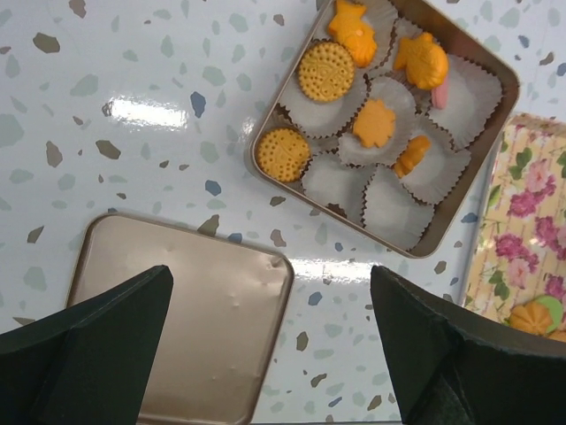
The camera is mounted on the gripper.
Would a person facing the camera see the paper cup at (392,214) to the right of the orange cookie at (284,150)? No
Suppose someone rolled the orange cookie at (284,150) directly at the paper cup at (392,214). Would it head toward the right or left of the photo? Right
